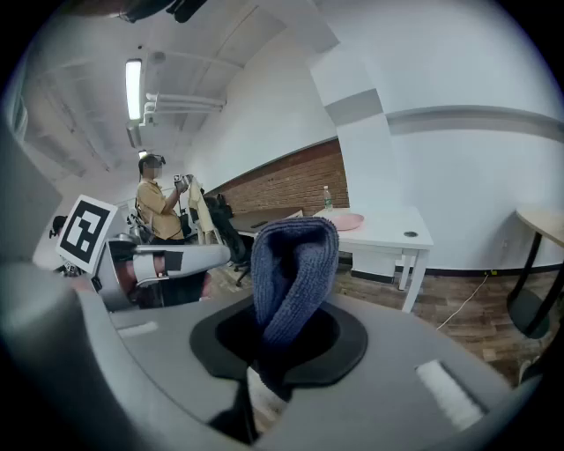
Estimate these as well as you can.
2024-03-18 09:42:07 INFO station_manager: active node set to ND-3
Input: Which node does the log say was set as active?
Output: The active node was set to ND-3.
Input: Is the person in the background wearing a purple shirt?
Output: No, it's yellowish tan.
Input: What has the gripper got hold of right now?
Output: It appears to be holding a dark blue piece of knitted fabric.
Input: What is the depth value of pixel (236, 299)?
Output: In this image, the depth of pixel (236, 299) is roughly 8cm.
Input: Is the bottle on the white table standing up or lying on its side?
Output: The bottle is standing upright.
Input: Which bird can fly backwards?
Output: The hummingbird.
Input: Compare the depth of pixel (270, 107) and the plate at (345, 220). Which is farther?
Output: Comparing how far pixel (270, 107) and the plate at (345, 220) are from the camera, the farther is pixel (270, 107).
